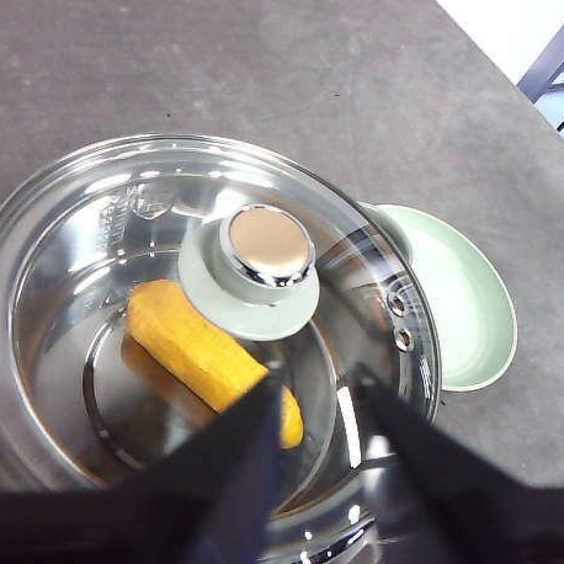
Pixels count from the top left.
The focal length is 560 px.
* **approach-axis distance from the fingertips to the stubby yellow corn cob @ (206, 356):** 18.1 centimetres
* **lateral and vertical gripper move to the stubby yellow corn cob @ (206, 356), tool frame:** 6.8 centimetres left and 9.5 centimetres down
